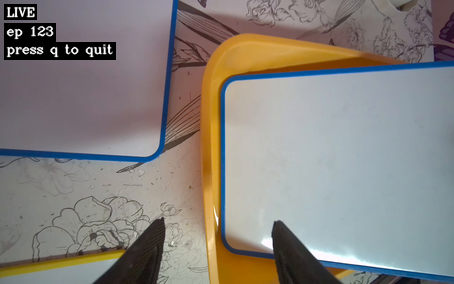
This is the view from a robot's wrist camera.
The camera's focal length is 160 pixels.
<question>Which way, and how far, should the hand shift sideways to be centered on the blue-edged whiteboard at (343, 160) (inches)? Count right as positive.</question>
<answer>5</answer>
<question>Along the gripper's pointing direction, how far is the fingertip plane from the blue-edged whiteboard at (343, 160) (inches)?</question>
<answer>3</answer>
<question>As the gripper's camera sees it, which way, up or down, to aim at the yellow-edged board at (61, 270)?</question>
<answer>down</answer>
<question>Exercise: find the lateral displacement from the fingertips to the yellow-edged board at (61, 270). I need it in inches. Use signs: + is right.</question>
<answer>-6</answer>
